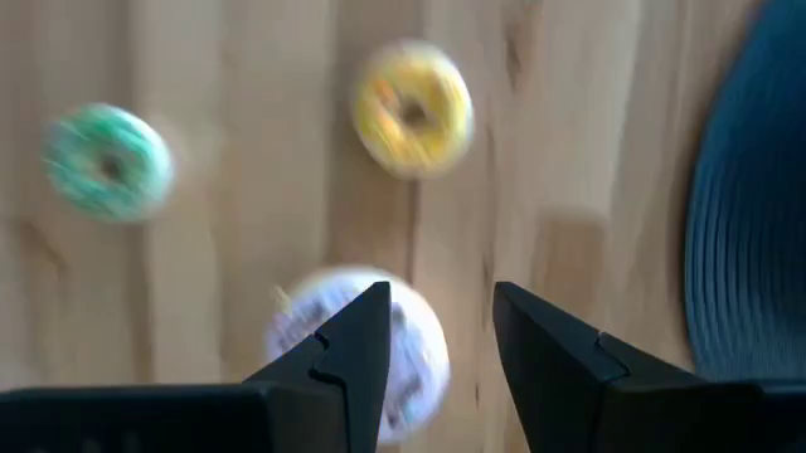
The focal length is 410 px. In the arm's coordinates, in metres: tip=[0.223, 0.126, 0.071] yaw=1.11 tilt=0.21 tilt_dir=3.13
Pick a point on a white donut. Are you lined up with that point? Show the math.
White donut: at (418, 356)
Spot straight below the gripper: (450, 237)
Error right in the picture ~ -0.013 m
Error up in the picture ~ -0.046 m
Picture right, in the arm's axes = (cos(yaw), sin(yaw)) = (cos(1.11), sin(1.11)) = (0.445, 0.896)
Picture up, in the arm's axes = (-sin(yaw), cos(yaw)) = (-0.896, 0.445)
Move = error right * picture right + error up * picture up = -0.013 * (0.445, 0.896) + (-0.046) * (-0.896, 0.445) = (0.035, -0.032) m
Goal = tip + move = (0.223, 0.126) + (0.035, -0.032) = (0.258, 0.094) m
Length of the move = sqrt(0.035**2 + (-0.032)**2) = 0.047 m
Lined up (within 0.02 m)? 0.047 >= 0.02, so no
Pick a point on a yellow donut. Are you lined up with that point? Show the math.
Yellow donut: at (412, 106)
Spot straight below the gripper: (450, 237)
Error right in the picture ~ -0.018 m
Error up in the picture ~ 0.058 m
Picture right, in the arm's axes = (cos(yaw), sin(yaw)) = (cos(1.11), sin(1.11)) = (0.445, 0.896)
Picture up, in the arm's axes = (-sin(yaw), cos(yaw)) = (-0.896, 0.445)
Move = error right * picture right + error up * picture up = -0.018 * (0.445, 0.896) + 0.058 * (-0.896, 0.445) = (-0.060, 0.010) m
Goal = tip + move = (0.223, 0.126) + (-0.060, 0.010) = (0.163, 0.136) m
Length of the move = sqrt((-0.060)**2 + 0.010**2) = 0.061 m
Lined up (within 0.02 m)? 0.061 >= 0.02, so no
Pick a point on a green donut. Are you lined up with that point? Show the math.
Green donut: at (107, 161)
Spot straight below the gripper: (450, 237)
Error right in the picture ~ -0.151 m
Error up in the picture ~ 0.034 m
Picture right, in the arm's axes = (cos(yaw), sin(yaw)) = (cos(1.11), sin(1.11)) = (0.445, 0.896)
Picture up, in the arm's axes = (-sin(yaw), cos(yaw)) = (-0.896, 0.445)
Move = error right * picture right + error up * picture up = -0.151 * (0.445, 0.896) + 0.034 * (-0.896, 0.445) = (-0.098, -0.120) m
Goal = tip + move = (0.223, 0.126) + (-0.098, -0.120) = (0.125, 0.006) m
Length of the move = sqrt((-0.098)**2 + (-0.120)**2) = 0.155 m
Lined up (within 0.02 m)? 0.155 >= 0.02, so no
